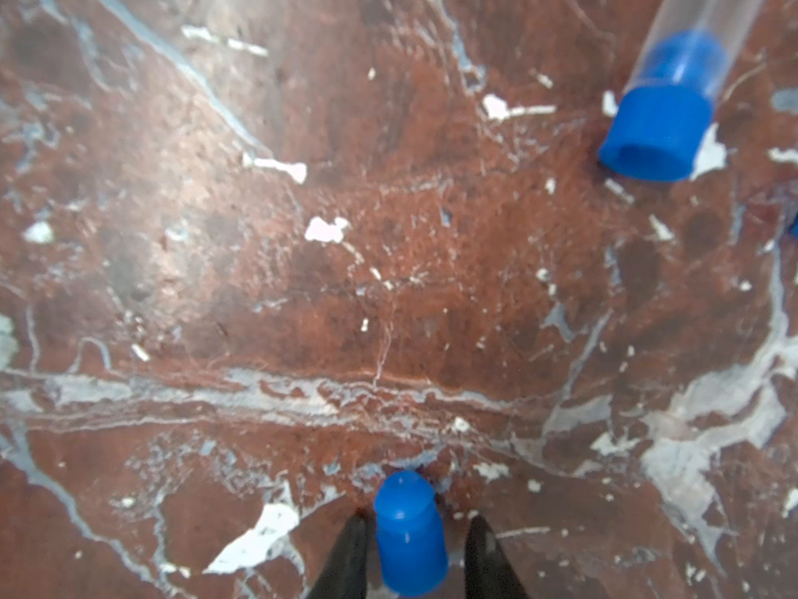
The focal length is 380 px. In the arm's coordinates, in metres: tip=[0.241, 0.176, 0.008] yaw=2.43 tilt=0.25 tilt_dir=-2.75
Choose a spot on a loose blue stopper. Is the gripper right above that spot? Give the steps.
Loose blue stopper: pixel (409, 541)
Where the gripper would land: (416, 533)
Offset right in the picture ≈ -0.003 m
Offset up in the picture ≈ 0.005 m (as if seen from straight overhead; perspective puts the point's pixel below the landing spot)
Picture right, in the arm's axes = (cos(yaw), sin(yaw)) = (cos(2.43), sin(2.43)) = (-0.757, 0.653)
Picture up, in the arm's axes = (-sin(yaw), cos(yaw)) = (-0.653, -0.757)
Move = offset right × picture right + offset up × picture up = -0.003 × (-0.757, 0.653) + 0.005 × (-0.653, -0.757) = (-0.001, -0.006) m
Target = tip + move = (0.241, 0.176) + (-0.001, -0.006) = (0.240, 0.170) m
Length of the move = √((-0.001)² + (-0.006)²) = 0.006 m
Lined up (within 0.02 m)? 0.006 < 0.02, so yes
